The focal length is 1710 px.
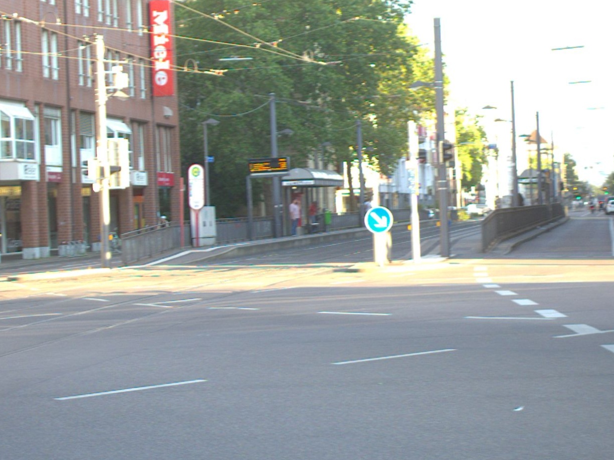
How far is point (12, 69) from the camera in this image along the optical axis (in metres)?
67.6

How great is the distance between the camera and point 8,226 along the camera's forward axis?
6602cm

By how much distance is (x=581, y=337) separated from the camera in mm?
18057

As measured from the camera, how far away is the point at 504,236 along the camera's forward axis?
5132 cm

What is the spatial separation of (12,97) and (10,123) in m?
1.05

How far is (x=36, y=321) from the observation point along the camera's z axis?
1026 inches

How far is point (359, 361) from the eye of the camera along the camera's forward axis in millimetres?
16638

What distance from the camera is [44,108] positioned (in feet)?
233

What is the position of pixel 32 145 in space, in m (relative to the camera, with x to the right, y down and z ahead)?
(-10.90, -3.33, 67.66)

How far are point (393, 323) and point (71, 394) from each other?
801cm

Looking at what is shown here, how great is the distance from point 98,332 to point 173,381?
7.76 m

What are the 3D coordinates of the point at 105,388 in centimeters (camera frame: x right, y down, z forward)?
(-180, 140, 1520)

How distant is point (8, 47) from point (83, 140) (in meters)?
9.64

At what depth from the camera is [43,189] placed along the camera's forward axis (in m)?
70.8

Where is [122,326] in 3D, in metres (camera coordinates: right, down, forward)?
(-2.59, 1.35, 24.05)

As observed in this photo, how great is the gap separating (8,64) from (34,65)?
13.0 feet

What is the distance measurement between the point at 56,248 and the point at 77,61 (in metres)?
8.81

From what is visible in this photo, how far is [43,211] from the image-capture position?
7088 cm
